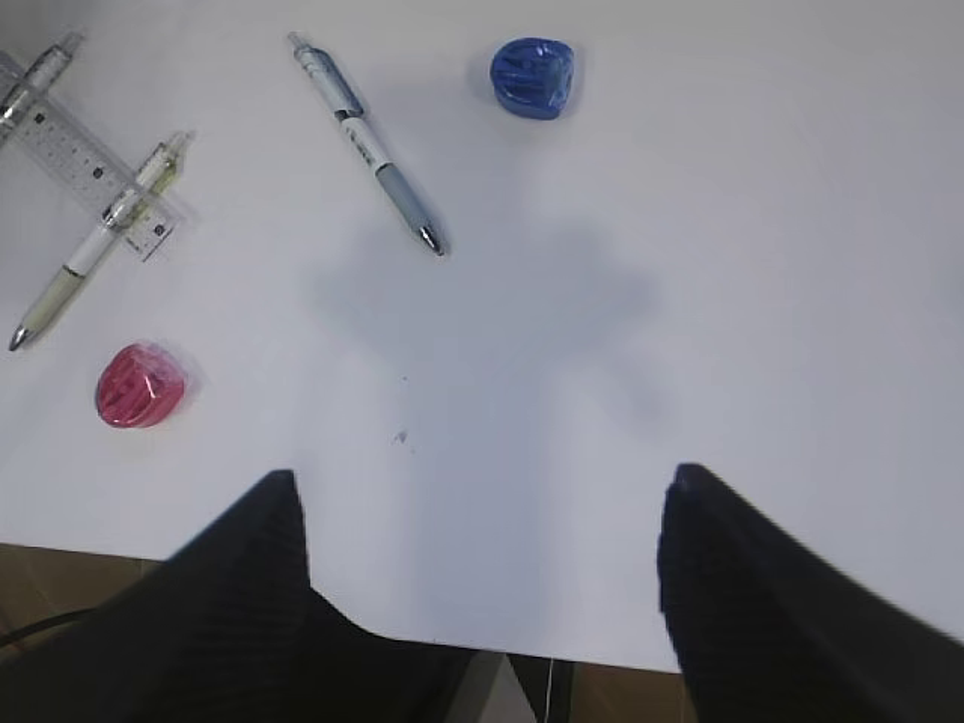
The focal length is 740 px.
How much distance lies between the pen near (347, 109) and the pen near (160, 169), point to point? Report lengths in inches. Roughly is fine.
Approx. 4 inches.
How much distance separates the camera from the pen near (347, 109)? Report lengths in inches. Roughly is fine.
Approx. 15 inches.
